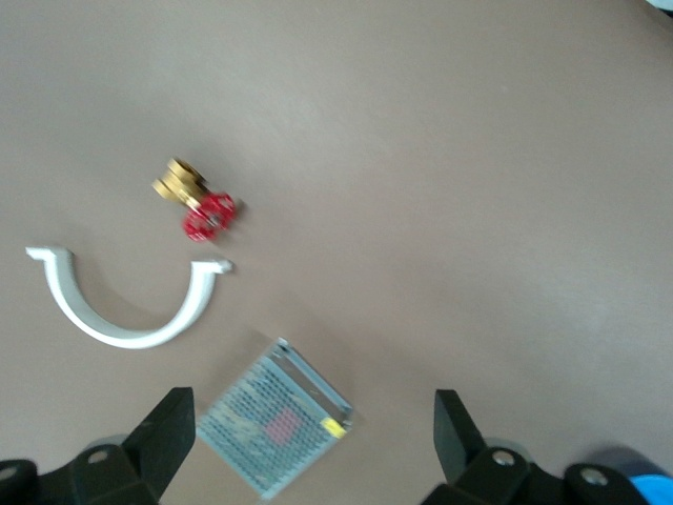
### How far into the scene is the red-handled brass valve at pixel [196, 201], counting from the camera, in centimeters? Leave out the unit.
36.6

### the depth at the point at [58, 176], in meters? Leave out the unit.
0.406

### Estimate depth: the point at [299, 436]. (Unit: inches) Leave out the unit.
14.8

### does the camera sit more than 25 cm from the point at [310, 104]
yep

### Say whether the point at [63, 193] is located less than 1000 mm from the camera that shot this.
yep

